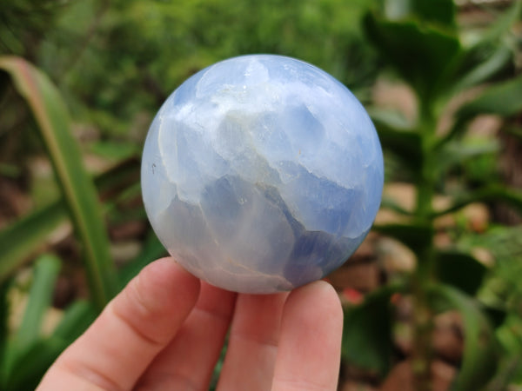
Relative to the camera, the blue calcite sphere near column 261, row 173 sits at a depth of 6 inches.
